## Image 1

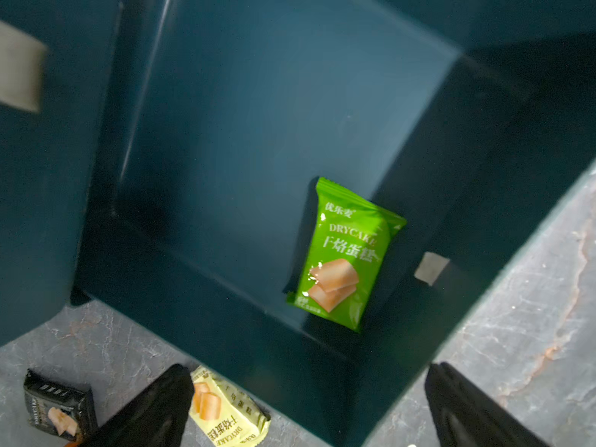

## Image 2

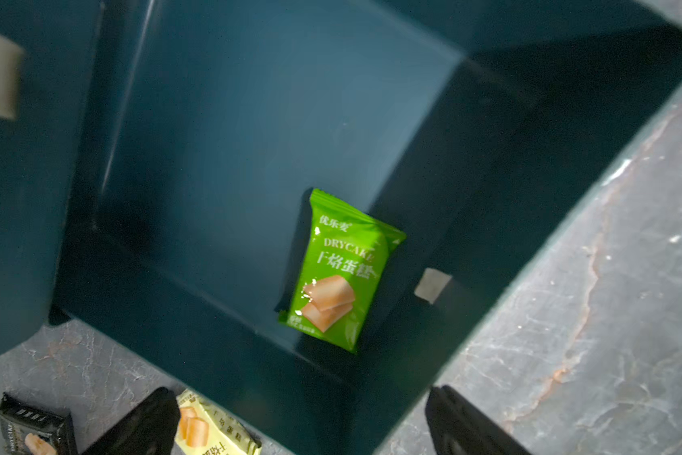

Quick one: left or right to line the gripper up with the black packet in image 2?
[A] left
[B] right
[A]
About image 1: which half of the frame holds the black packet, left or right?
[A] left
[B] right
[A]
